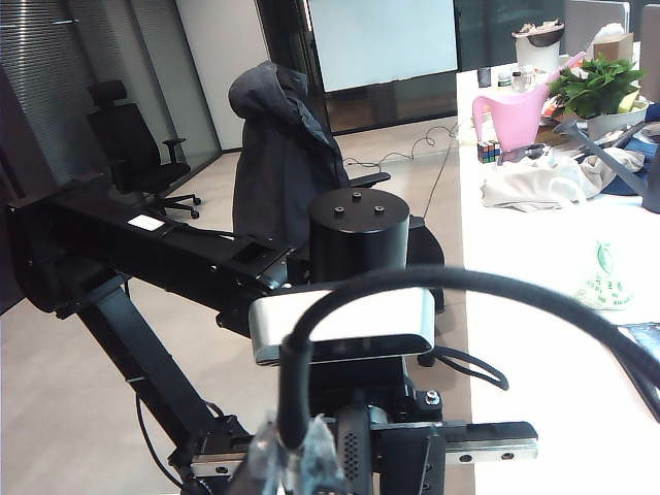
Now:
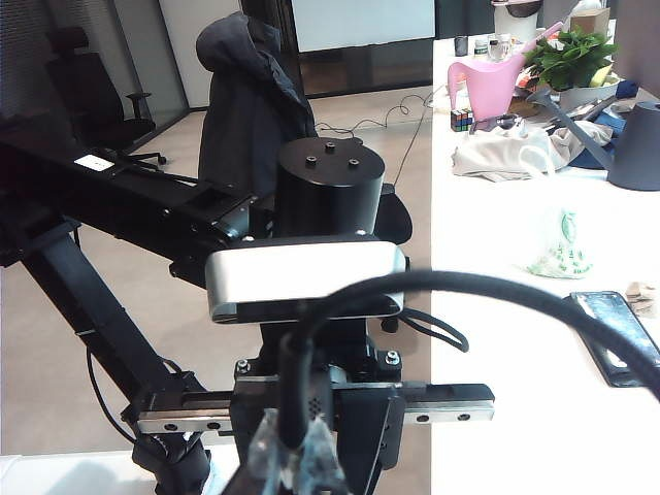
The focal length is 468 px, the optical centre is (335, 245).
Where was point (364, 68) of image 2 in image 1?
[389, 103]
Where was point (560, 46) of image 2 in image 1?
[584, 75]
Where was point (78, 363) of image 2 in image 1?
[122, 404]
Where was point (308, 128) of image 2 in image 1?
[337, 166]
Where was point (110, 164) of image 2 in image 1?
[161, 223]
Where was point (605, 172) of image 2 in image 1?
[640, 198]
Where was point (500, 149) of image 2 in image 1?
[529, 179]
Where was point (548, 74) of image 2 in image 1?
[573, 103]
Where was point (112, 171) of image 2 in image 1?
[163, 230]
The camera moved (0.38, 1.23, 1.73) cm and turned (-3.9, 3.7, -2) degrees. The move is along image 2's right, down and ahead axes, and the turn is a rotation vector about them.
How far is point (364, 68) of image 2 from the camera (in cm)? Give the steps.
Same point in image 1: (389, 103)
Lens distortion: small
Without the rotation = (389, 103) rotated by (3.9, -3.7, 2) degrees = (365, 70)
Shift in y = 70 - 68 = 2 px, too small to triangulate
Depth by eye ≈ 500.4 cm
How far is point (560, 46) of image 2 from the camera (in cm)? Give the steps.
Same point in image 1: (584, 75)
Lens distortion: small
Without the rotation = (584, 75) rotated by (3.9, -3.7, 2) degrees = (559, 53)
Shift in y = 53 - 46 = 7 px, too small to triangulate
Depth by eye ≈ 142.9 cm
